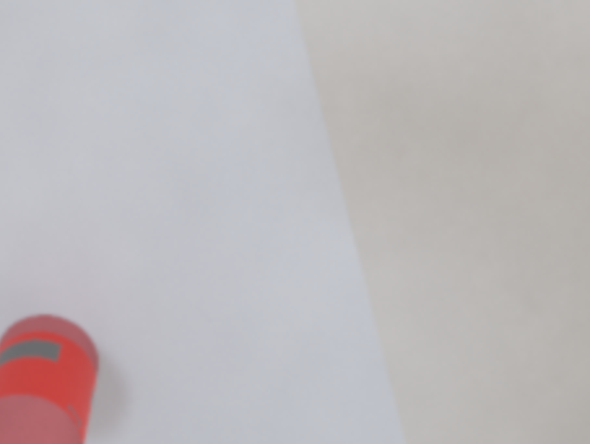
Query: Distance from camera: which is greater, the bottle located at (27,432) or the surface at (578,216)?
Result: The surface at (578,216)
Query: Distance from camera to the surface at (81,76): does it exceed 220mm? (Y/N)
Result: Y
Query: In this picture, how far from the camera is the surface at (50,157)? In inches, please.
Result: 18.7in
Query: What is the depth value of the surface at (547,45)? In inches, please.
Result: 18.4in
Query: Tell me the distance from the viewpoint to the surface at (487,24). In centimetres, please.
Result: 46.3cm
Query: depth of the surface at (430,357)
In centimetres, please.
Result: 52.0cm
